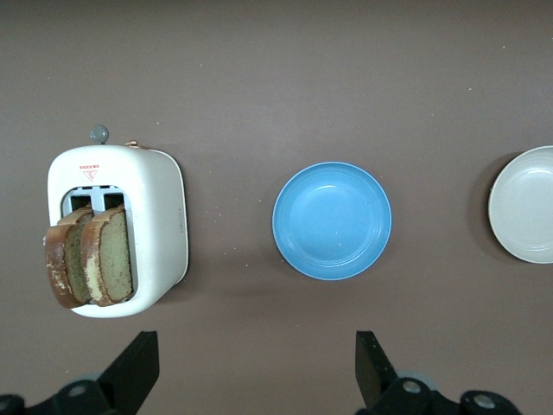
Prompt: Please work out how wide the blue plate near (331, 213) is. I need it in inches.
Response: 7.8 in

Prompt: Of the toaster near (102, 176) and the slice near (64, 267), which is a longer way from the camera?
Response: the toaster

